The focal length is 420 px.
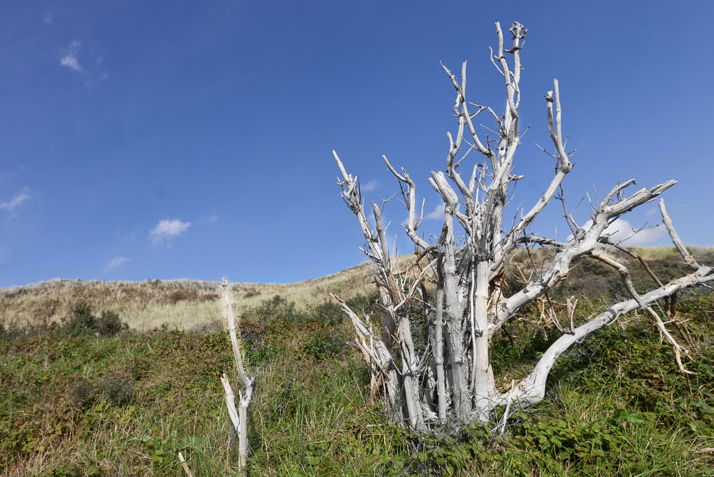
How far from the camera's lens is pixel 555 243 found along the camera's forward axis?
555 centimetres

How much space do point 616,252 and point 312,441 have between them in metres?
20.3

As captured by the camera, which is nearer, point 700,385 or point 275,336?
point 700,385

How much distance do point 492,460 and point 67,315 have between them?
17.3 m

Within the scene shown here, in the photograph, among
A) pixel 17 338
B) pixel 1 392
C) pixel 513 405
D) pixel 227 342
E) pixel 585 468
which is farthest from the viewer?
pixel 17 338

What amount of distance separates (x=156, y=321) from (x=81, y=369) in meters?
7.79

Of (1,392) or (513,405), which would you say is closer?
(513,405)

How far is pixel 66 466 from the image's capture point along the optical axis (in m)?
3.59

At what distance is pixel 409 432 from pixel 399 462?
2.10 ft

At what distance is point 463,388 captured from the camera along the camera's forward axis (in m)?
4.35

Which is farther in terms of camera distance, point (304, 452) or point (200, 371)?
point (200, 371)

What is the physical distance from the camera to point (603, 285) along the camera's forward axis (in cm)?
1194

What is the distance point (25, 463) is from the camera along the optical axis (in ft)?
14.2

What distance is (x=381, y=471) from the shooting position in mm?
3550

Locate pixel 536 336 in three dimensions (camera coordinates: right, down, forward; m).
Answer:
(2.74, 1.53, 6.69)

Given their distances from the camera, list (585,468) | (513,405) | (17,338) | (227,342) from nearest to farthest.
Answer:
(585,468) < (513,405) < (227,342) < (17,338)

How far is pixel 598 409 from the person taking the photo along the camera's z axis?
15.1ft

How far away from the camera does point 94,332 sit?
37.9 feet

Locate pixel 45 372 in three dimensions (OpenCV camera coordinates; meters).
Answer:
(-5.53, 2.39, 6.94)

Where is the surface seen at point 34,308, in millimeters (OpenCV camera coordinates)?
(-15532, 3398, 18896)

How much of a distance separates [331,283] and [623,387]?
63.5 feet

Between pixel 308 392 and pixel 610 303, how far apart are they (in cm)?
548

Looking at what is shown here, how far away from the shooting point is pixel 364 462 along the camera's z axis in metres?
3.68
